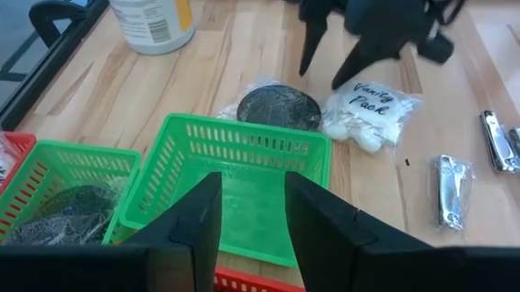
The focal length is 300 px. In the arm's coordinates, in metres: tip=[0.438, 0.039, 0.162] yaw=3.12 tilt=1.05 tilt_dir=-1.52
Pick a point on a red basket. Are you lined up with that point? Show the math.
Red basket: at (23, 140)
Going straight down, the gripper lands at: (268, 286)
Gap right in the picture ≈ -0.225 m
Gap up in the picture ≈ 0.117 m
Picture right, in the arm's axes = (cos(yaw), sin(yaw)) = (cos(3.12), sin(3.12)) = (-1.000, 0.022)
Picture up, in the arm's axes = (-sin(yaw), cos(yaw)) = (-0.022, -1.000)
Move = gap right × picture right + gap up × picture up = -0.225 × (-1.000, 0.022) + 0.117 × (-0.022, -1.000) = (0.222, -0.122) m
Target = tip + move = (0.438, 0.039) + (0.222, -0.122) = (0.660, -0.083) m
Distance to move = √(0.222² + (-0.122)²) = 0.253 m
Lined up (within 0.02 m)? 0.253 ≥ 0.02, so no
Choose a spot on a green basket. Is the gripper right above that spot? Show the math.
Green basket: at (203, 146)
Going straight down, the gripper lands at: (268, 286)
Gap right in the picture ≈ -0.056 m
Gap up in the picture ≈ 0.126 m
Picture right, in the arm's axes = (cos(yaw), sin(yaw)) = (cos(3.12), sin(3.12)) = (-1.000, 0.022)
Picture up, in the arm's axes = (-sin(yaw), cos(yaw)) = (-0.022, -1.000)
Move = gap right × picture right + gap up × picture up = -0.056 × (-1.000, 0.022) + 0.126 × (-0.022, -1.000) = (0.053, -0.127) m
Target = tip + move = (0.438, 0.039) + (0.053, -0.127) = (0.491, -0.088) m
Distance to move = √(0.053² + (-0.127)²) = 0.138 m
Lined up (within 0.02 m)? 0.138 ≥ 0.02, so no
